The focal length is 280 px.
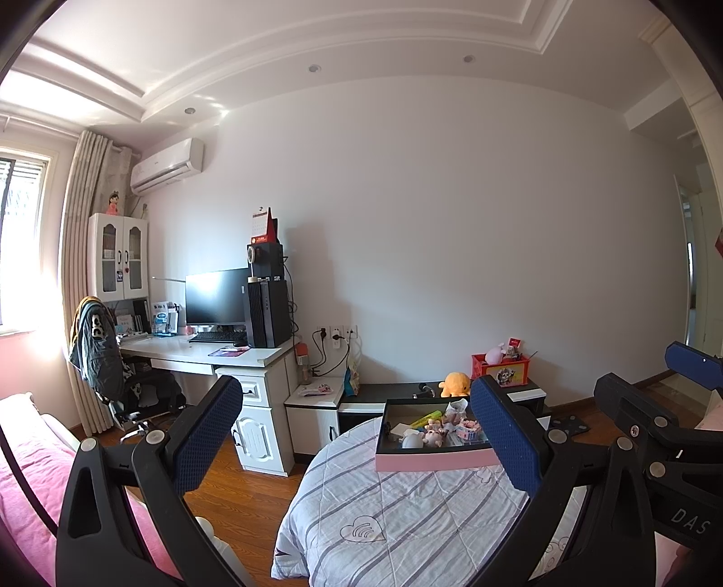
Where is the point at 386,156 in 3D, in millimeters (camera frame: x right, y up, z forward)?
(205, 922, 1655)

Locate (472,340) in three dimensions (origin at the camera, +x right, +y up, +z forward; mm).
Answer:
(744, -274, 1638)

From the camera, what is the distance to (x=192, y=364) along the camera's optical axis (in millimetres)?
1302

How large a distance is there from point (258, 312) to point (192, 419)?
1447 mm

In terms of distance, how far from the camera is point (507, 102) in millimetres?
1494

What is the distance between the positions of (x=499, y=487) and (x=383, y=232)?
151.4cm

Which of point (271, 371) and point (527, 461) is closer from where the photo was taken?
point (527, 461)

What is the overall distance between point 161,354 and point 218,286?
1.932 feet

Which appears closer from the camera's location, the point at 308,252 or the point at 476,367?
the point at 476,367

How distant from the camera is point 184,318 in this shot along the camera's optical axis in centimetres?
190.4

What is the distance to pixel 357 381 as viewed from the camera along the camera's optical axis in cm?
163.1

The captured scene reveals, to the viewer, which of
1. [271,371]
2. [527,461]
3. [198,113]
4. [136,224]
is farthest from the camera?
[136,224]

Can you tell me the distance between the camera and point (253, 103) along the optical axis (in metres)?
1.76

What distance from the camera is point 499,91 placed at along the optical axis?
149.2 cm

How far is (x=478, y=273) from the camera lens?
1.61 m

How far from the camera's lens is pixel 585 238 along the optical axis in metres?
1.48

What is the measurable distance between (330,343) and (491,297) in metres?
1.07
